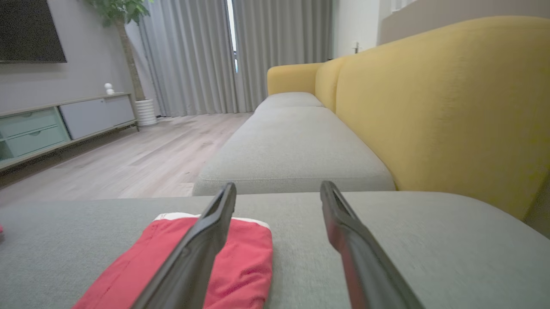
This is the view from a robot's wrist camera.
Q1. What's the spatial distance between the low cabinet near (64, 122) and the ribbed white pot near (146, 113)?
A1. Roughly 119.2 centimeters.

Q2. Range to the ribbed white pot near (146, 113)?
A2. I'd estimate 294.1 centimeters.

Q3. Which one is farther, camera-wise: the low cabinet near (64, 122) or the surface at (363, 78)?
A3. Probably the low cabinet near (64, 122).

